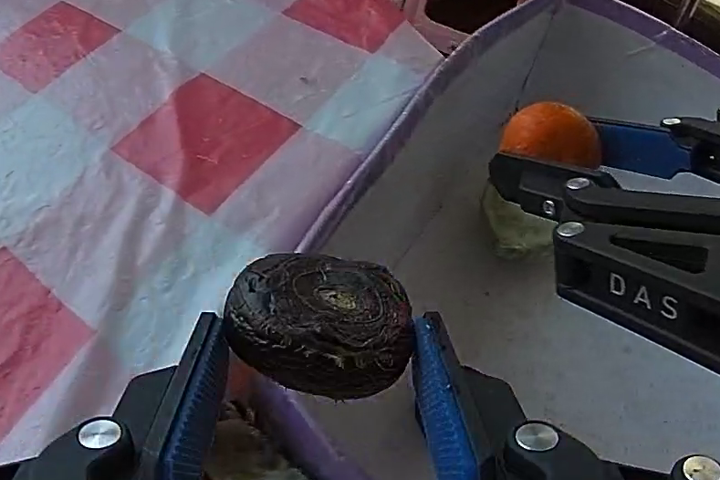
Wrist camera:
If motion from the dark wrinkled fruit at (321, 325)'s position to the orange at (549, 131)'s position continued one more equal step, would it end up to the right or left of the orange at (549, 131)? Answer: Right.
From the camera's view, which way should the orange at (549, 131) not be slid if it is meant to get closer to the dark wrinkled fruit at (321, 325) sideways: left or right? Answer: Right.
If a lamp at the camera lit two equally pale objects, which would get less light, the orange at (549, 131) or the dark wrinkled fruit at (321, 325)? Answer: The orange.
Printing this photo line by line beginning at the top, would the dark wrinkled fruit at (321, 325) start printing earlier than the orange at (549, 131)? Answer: No.
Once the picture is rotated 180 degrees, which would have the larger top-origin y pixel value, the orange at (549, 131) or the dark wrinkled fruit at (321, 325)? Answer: The orange.
